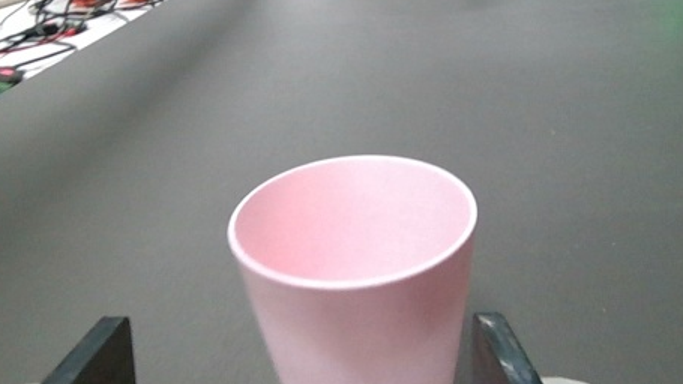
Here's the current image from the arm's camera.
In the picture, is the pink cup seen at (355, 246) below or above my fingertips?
above

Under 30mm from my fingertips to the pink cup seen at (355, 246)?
nope

